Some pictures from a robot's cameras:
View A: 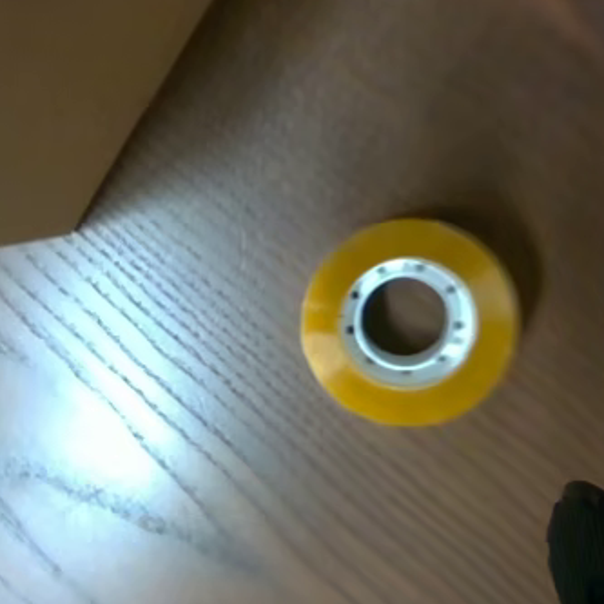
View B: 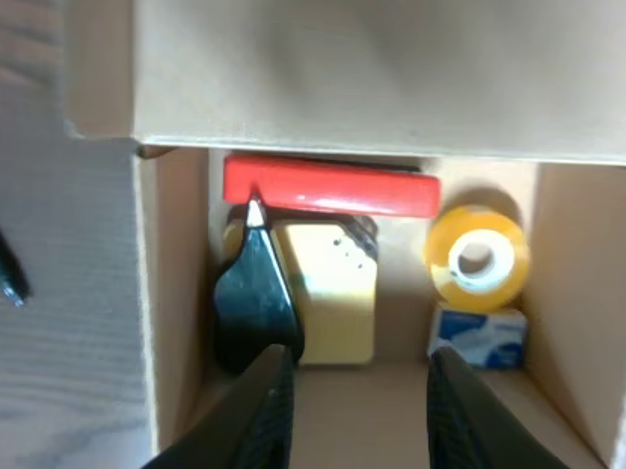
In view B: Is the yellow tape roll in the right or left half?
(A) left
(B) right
(B)
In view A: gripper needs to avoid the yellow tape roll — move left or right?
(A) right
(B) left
(B)
